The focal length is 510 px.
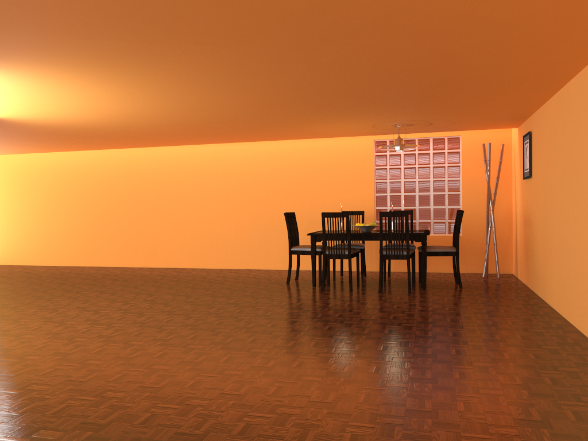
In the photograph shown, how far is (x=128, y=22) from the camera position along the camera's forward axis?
2.33 meters

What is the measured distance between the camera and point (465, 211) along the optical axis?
6348 millimetres

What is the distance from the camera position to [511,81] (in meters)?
3.57

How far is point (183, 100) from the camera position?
403cm

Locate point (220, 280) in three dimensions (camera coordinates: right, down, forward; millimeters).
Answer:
(-871, 714, 6060)

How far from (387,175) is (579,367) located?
4.18 meters

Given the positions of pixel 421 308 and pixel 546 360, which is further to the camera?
pixel 421 308

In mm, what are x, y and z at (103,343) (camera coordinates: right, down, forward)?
(-1228, 791, 3286)

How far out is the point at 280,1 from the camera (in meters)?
2.12

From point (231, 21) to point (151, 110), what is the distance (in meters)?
2.28

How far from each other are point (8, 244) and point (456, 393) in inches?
313

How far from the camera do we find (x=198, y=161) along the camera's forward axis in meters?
7.27

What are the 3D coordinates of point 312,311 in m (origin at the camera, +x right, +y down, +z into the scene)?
(0.15, 0.75, 4.17)

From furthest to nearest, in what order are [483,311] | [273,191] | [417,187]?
[273,191] → [417,187] → [483,311]

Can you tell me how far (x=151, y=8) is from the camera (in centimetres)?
217

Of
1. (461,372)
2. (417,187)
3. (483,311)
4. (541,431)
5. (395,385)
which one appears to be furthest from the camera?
(417,187)

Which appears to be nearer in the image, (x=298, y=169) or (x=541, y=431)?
(x=541, y=431)

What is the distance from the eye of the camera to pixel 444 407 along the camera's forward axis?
215cm

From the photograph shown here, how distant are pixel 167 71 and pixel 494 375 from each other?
8.35 feet

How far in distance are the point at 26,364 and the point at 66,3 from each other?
1.95 meters

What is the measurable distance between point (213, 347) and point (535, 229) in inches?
131

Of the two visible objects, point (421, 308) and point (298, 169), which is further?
point (298, 169)

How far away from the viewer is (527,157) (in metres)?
5.12
